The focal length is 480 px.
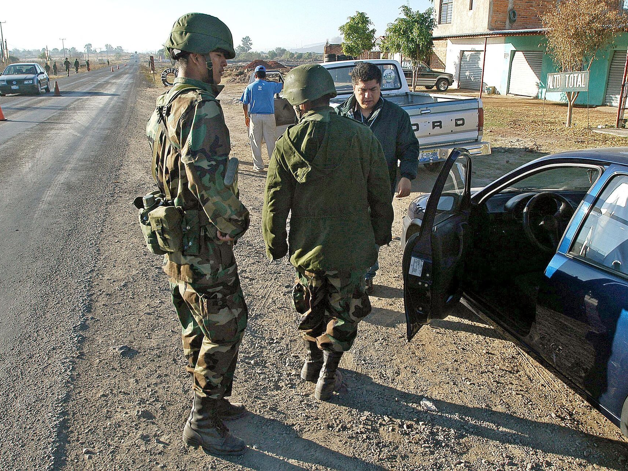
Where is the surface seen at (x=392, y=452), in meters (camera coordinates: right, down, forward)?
(0.41, 1.14, 2.50)

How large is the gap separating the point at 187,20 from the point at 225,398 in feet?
6.85

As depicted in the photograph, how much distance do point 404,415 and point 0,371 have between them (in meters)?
2.56

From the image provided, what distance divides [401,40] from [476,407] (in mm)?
27939

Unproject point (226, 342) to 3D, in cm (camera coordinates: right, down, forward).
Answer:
(-45, 55, 244)

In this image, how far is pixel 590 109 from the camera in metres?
19.0

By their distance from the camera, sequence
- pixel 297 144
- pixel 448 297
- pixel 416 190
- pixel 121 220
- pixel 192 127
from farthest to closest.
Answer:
pixel 416 190 → pixel 121 220 → pixel 448 297 → pixel 297 144 → pixel 192 127

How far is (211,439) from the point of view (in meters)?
2.46

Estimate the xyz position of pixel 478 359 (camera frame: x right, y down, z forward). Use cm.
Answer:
(116, 87, 337)

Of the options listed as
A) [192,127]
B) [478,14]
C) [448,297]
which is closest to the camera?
[192,127]

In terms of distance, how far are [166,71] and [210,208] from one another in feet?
47.5

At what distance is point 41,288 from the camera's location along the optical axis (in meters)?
4.19

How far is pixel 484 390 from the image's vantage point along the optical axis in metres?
3.02

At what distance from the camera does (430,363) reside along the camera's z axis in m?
3.30

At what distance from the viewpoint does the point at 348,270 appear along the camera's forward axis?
2679mm

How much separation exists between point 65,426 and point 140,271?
2.12 metres

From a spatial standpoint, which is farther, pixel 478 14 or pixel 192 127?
pixel 478 14

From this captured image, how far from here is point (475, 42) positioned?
90.5 feet

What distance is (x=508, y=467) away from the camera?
7.96 ft

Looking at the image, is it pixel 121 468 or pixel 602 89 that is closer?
pixel 121 468

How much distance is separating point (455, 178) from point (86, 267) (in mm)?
3529

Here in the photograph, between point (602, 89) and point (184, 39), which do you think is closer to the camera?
point (184, 39)

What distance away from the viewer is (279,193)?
265 centimetres
